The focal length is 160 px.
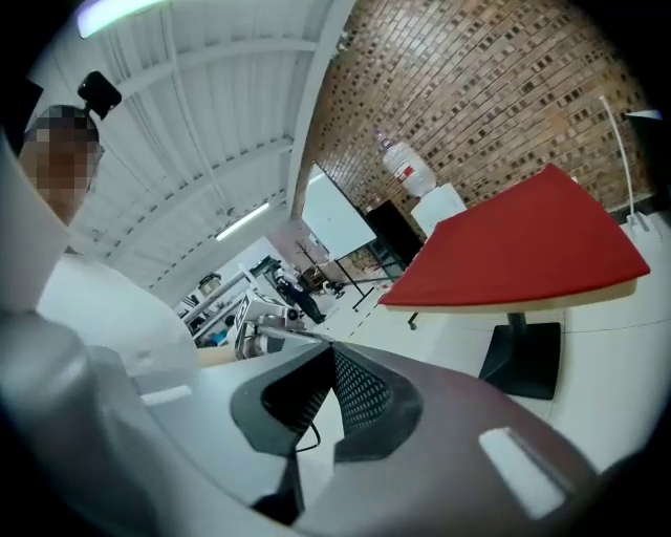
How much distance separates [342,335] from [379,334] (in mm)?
676

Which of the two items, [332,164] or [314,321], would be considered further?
[314,321]

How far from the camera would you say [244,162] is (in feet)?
6.039

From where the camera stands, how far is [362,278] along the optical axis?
8.180 ft

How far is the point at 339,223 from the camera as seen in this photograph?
1650 mm

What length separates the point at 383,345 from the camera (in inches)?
54.47

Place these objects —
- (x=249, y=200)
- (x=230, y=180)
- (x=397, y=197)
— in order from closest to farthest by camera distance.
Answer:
(x=397, y=197) → (x=230, y=180) → (x=249, y=200)

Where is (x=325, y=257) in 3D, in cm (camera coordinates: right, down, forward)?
(-24.2, -17.2, 404.2)

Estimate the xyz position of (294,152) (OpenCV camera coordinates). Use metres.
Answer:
(-0.667, -1.823, 2.241)

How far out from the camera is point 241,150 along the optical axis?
5.769ft

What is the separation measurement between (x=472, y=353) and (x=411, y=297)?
815mm

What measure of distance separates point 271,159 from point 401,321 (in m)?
3.102

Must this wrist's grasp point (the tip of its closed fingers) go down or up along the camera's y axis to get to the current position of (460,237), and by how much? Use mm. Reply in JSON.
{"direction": "up", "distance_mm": 144}

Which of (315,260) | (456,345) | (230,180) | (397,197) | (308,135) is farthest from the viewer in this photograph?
(315,260)

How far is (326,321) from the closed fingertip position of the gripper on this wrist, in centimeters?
302.8

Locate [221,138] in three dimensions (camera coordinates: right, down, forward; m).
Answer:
(-1.365, -1.512, 1.368)

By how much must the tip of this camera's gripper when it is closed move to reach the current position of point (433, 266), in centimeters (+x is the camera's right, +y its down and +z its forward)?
(31.5, -4.4, 34.3)

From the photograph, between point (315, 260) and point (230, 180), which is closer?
point (230, 180)

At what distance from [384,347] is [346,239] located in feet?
3.861

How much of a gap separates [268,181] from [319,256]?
219.3 centimetres

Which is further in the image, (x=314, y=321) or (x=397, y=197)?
(x=314, y=321)

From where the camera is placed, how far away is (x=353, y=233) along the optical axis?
155.4cm

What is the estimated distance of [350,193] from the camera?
203.5cm

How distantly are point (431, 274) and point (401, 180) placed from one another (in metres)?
0.986

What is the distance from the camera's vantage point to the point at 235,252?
10.849 feet

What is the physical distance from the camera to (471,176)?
91.2cm

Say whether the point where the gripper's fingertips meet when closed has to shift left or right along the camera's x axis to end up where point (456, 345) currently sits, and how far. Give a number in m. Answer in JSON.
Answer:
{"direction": "right", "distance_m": 0.814}
